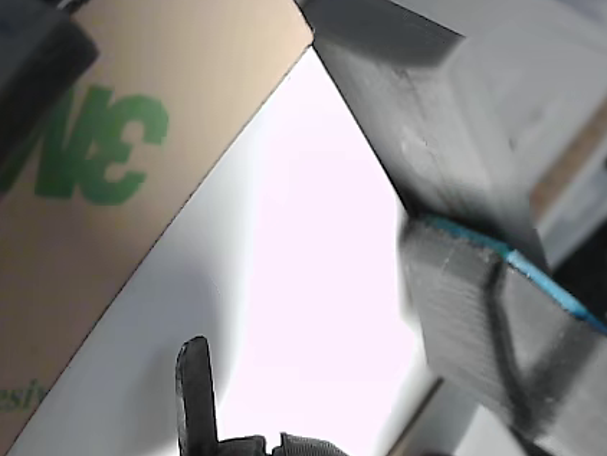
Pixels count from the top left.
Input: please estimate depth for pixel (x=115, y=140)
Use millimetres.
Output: 99 mm
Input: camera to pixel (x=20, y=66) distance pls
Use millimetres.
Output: 68 mm
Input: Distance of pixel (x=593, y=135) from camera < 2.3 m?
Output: yes
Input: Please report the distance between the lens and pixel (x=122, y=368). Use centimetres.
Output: 11.7 cm
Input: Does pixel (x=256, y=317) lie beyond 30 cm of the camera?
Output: no
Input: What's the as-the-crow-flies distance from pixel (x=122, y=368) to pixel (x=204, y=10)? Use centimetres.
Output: 4.4 cm
